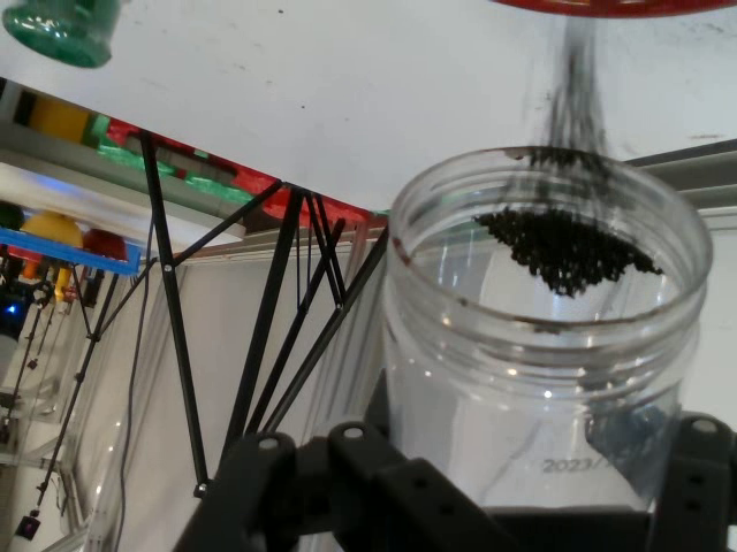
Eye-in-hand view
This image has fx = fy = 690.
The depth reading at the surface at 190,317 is 2425 mm.
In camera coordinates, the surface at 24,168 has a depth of 1168 mm.
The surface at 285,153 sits 687 mm from the camera.
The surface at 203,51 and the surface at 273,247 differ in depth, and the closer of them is the surface at 203,51.
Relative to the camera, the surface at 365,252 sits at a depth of 1143 mm.
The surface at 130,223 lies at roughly 1521 mm from the camera.
